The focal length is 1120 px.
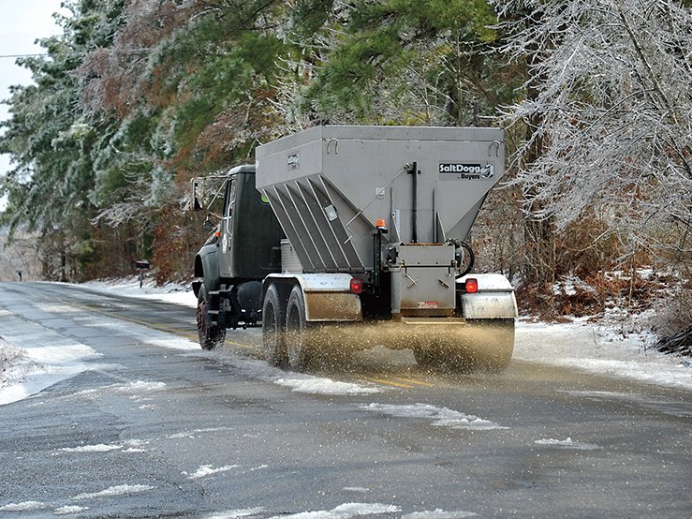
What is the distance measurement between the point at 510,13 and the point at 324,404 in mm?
13627

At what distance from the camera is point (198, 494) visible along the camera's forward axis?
6.97 metres

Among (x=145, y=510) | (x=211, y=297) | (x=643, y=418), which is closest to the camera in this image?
(x=145, y=510)

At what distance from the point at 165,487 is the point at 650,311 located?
13.4 meters

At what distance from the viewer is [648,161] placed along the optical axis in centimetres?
1423

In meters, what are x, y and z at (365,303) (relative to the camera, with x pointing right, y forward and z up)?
(0.25, 14.26, -0.55)

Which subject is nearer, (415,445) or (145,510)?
(145,510)

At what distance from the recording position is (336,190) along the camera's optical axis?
13563 millimetres

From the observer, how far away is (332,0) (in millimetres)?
25985

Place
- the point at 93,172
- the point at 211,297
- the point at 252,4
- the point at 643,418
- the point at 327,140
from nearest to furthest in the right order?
the point at 643,418 → the point at 327,140 → the point at 211,297 → the point at 252,4 → the point at 93,172

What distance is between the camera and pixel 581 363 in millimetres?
14962

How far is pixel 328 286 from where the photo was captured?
13735 mm

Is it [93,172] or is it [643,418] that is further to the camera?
[93,172]

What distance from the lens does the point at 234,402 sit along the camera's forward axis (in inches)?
453

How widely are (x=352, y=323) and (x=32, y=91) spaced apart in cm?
4535

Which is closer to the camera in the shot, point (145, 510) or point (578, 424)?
point (145, 510)

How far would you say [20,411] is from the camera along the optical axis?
1170 centimetres

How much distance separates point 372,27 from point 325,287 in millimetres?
11123

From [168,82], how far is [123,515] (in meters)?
26.1

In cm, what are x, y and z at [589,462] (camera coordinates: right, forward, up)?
(165, 759, -138)

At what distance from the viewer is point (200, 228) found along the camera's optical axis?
45387 millimetres

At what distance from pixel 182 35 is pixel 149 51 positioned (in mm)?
2324

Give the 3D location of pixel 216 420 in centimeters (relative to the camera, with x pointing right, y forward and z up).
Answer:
(-118, 1018, -146)
